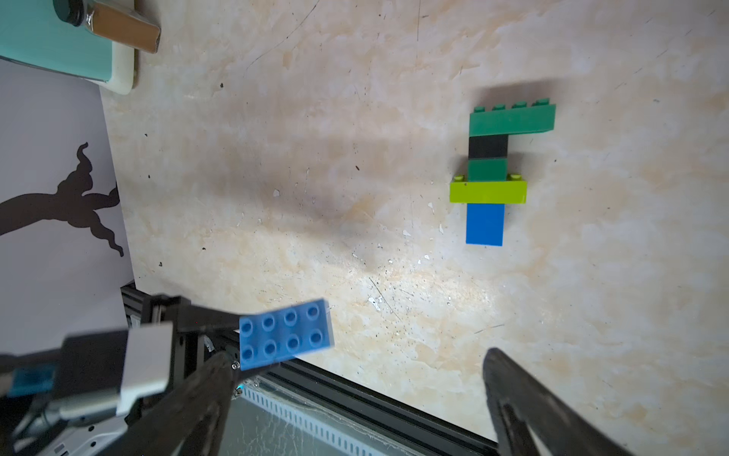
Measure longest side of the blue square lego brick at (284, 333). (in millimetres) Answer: 67 millimetres
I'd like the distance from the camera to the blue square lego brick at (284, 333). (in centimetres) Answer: 18.2 centimetres
